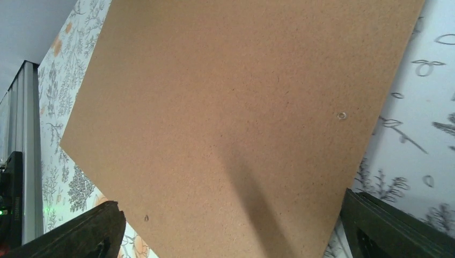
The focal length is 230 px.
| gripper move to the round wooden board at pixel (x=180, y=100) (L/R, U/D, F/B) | not in the image |
| board pixel | (x=230, y=97) |
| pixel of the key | no key visible |
